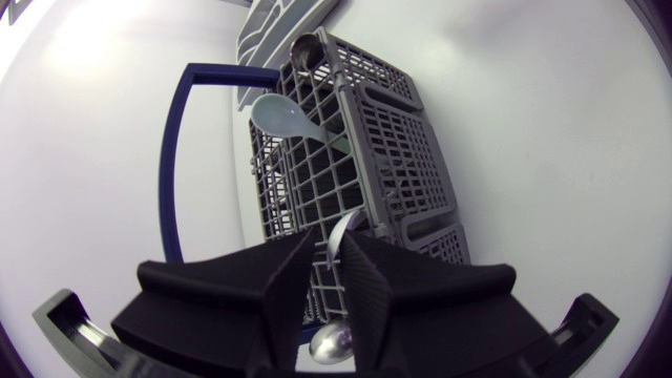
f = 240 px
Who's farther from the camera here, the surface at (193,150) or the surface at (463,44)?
the surface at (193,150)
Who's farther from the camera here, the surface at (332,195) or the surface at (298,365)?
the surface at (298,365)
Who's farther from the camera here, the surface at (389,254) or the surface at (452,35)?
the surface at (452,35)
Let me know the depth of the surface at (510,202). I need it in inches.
5.9 inches
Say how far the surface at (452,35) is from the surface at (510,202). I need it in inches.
6.6 inches
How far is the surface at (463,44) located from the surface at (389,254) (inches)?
8.6 inches
